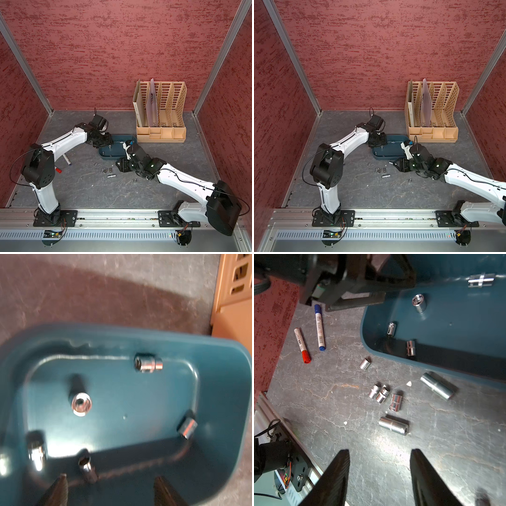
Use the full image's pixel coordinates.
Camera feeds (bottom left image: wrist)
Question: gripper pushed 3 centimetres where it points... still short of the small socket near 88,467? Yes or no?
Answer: yes

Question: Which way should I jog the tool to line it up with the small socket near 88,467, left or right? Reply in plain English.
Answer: Measured against the claw, the small socket near 88,467 lies left.

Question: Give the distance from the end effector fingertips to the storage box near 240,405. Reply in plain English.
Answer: Distance from the claw tips to the storage box near 240,405 is estimated at 17 centimetres.

